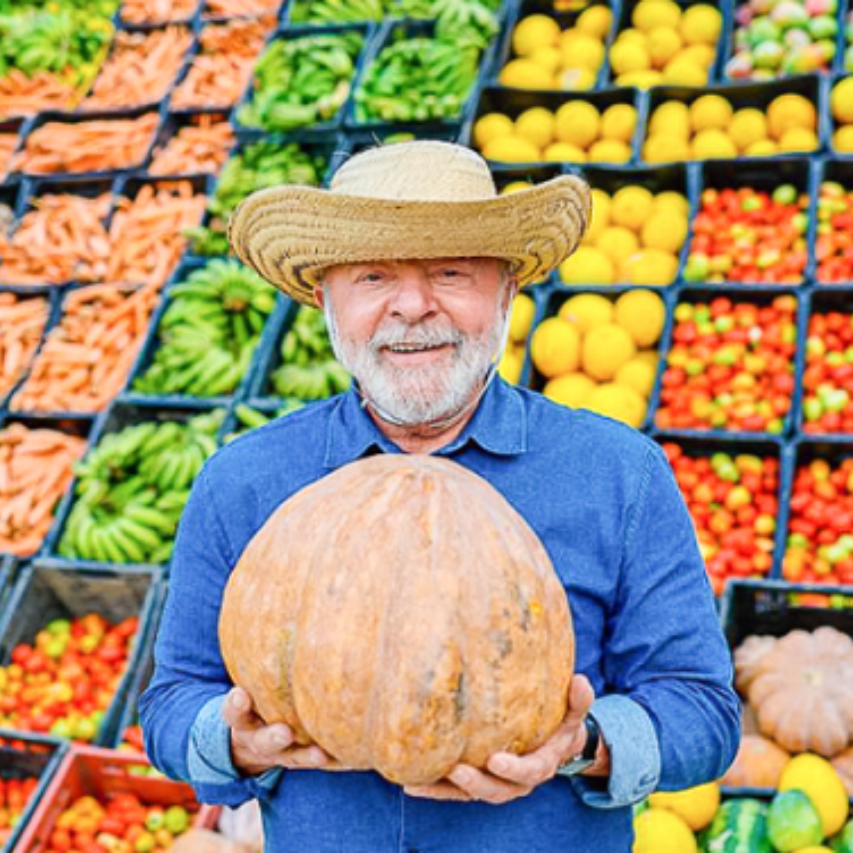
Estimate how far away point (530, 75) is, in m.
5.934
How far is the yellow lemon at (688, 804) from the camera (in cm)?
299.0
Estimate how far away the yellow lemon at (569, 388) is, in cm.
452.0
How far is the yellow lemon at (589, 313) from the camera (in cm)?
471.5
